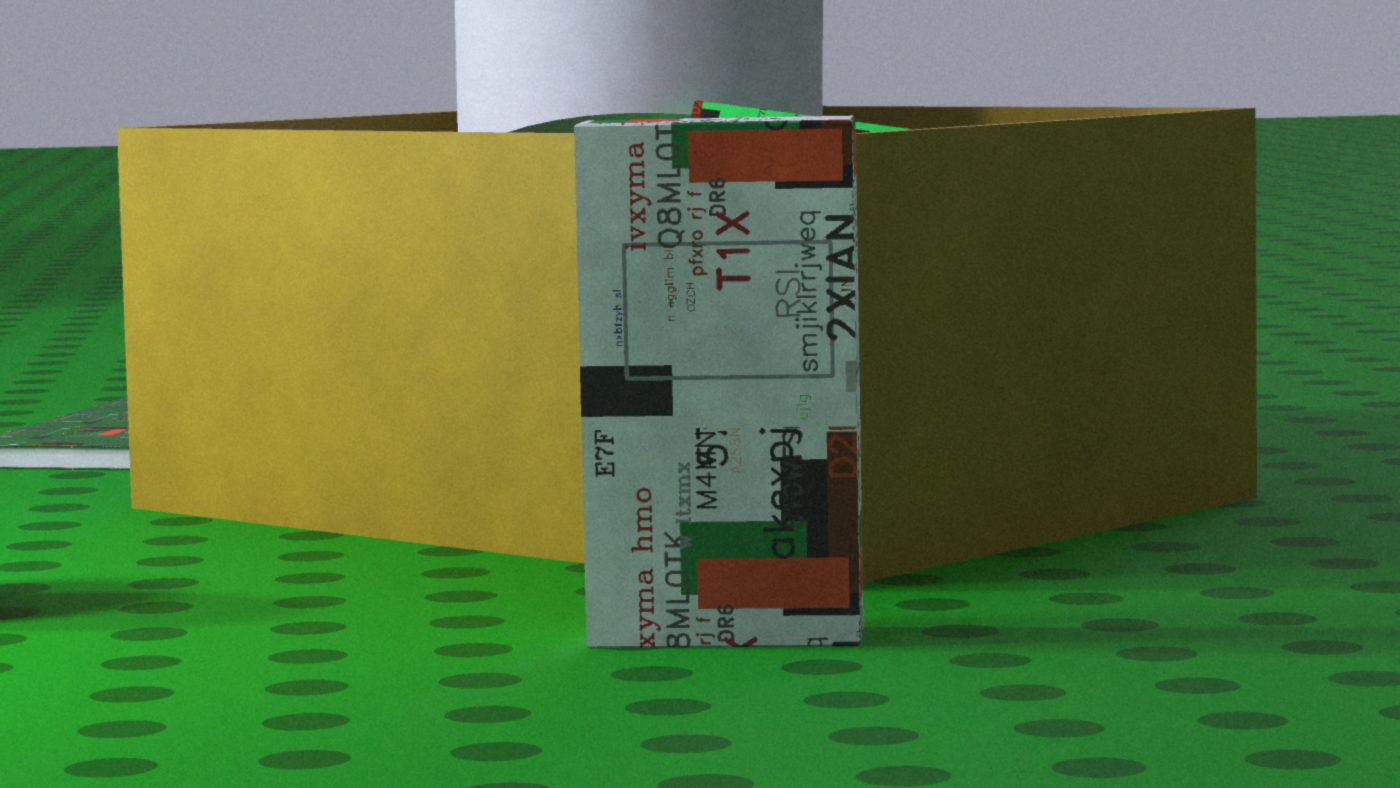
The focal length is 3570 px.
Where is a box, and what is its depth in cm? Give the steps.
Location: (720, 381)
Endpoints: (714, 118), (723, 646)
Size in pixels = sqrt((723 - 714)^2 + (646 - 118)^2) = 528 px
True size ≈ 18.1 cm
Depth = focal length * true size / size in pixels = 3570 * 18.1 / 528 = 122.4 cm
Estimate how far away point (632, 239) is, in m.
1.211
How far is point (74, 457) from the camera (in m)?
1.739
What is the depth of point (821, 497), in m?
1.216
